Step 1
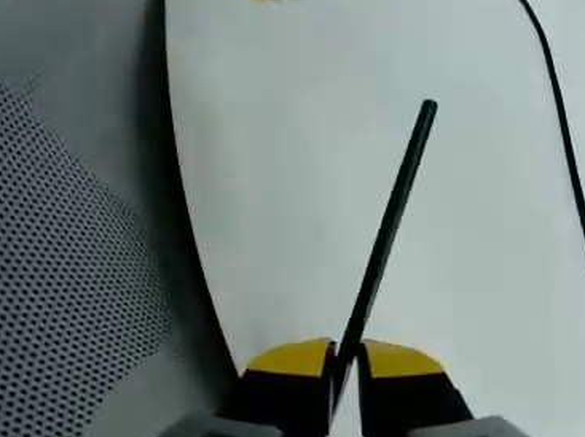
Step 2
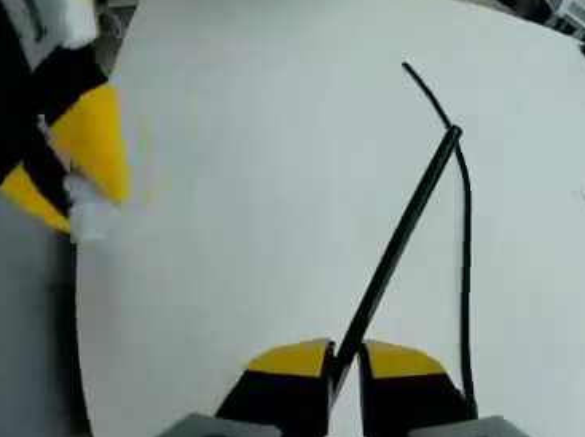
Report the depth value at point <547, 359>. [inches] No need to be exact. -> 9 inches
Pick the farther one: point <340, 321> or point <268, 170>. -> point <268, 170>
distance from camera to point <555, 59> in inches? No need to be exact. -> 19 inches
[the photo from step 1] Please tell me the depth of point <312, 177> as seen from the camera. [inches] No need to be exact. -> 8 inches
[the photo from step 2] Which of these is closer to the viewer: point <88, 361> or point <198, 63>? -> point <88, 361>
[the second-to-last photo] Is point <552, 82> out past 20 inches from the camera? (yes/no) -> no
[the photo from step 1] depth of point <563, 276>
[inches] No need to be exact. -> 7 inches
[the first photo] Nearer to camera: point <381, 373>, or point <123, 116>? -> point <381, 373>
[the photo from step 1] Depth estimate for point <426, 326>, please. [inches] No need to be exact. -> 7 inches
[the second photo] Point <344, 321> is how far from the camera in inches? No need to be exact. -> 9 inches
